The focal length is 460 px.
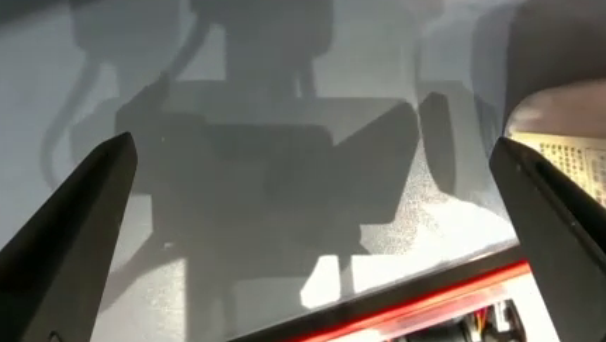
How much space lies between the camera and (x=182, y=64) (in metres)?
0.15

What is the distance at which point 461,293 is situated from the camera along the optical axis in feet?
0.55

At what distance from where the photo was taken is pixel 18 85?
0.15 metres

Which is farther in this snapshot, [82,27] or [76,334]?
[82,27]

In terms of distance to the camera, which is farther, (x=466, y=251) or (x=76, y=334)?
(x=466, y=251)

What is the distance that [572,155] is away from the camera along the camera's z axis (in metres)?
0.13

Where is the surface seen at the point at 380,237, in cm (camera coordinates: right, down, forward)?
(2.7, 2.3, 16.2)

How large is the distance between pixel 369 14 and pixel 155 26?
72 mm

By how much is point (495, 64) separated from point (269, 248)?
3.94 inches

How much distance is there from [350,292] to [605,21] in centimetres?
12.8

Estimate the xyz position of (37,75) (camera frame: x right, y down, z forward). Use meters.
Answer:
(-0.091, -0.032, 0.151)

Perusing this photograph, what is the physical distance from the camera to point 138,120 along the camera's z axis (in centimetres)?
15.4

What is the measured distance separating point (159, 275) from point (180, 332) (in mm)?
22

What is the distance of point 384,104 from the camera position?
15.7 cm

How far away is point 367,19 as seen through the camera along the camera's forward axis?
0.508 feet

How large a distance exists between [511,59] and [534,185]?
0.07 m

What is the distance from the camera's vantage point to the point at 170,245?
0.516 ft

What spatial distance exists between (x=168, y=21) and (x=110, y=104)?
0.03m

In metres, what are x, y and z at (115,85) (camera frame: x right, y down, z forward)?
(-0.064, -0.029, 0.152)

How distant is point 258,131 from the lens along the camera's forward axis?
156mm

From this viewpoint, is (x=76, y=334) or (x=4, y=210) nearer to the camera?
(x=76, y=334)
